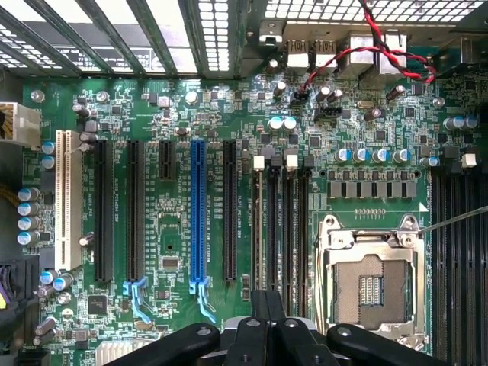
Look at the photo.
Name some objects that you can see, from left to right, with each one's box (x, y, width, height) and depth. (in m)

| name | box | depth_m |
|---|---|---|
| white plastic connector | [0, 102, 41, 47] | 0.176 |
| blue silver capacitor | [18, 188, 22, 14] | 0.187 |
| blue silver capacitor | [18, 217, 22, 14] | 0.188 |
| blue silver capacitor | [18, 202, 22, 15] | 0.186 |
| green motherboard | [24, 75, 464, 291] | 0.201 |
| blue silver capacitor | [40, 269, 19, 16] | 0.188 |
| blue silver capacitor | [41, 141, 15, 14] | 0.190 |
| blue silver capacitor | [41, 156, 15, 14] | 0.189 |
| blue silver capacitor | [53, 273, 20, 18] | 0.188 |
| white PCI slot | [55, 130, 27, 140] | 0.183 |
| black PCIe slot | [93, 140, 21, 141] | 0.193 |
| black PCIe slot | [126, 140, 19, 141] | 0.192 |
| black RAM slot | [159, 140, 17, 41] | 0.193 |
| blue PCIe slot | [189, 140, 27, 183] | 0.191 |
| black PCIe slot | [223, 140, 14, 141] | 0.196 |
| white plastic connector | [253, 156, 12, 15] | 0.185 |
| black PCIe slot | [267, 167, 13, 123] | 0.192 |
| black PCIe slot | [282, 169, 13, 147] | 0.202 |
| black PCIe slot | [297, 171, 13, 146] | 0.202 |
| black RAM slot | [432, 169, 56, 196] | 0.206 |

